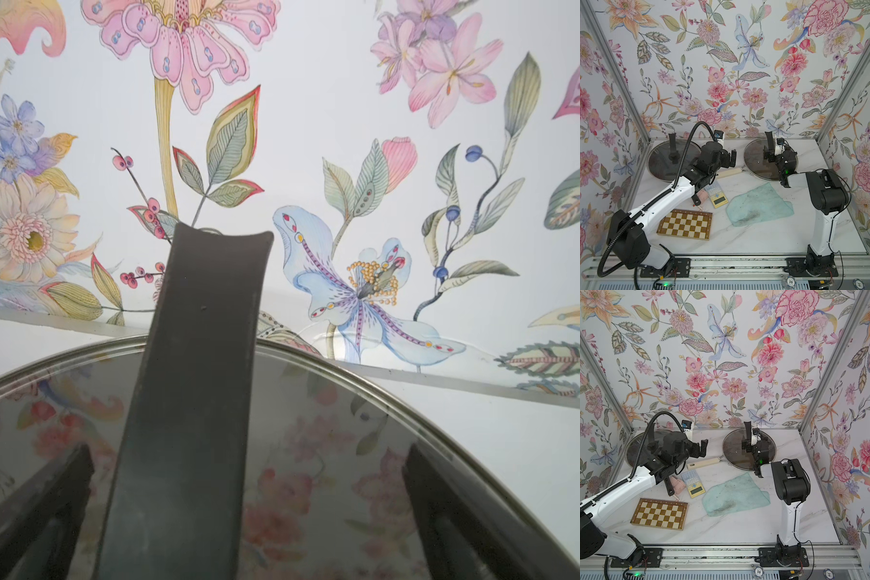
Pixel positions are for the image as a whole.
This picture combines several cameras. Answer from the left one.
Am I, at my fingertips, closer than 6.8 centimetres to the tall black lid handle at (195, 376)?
yes
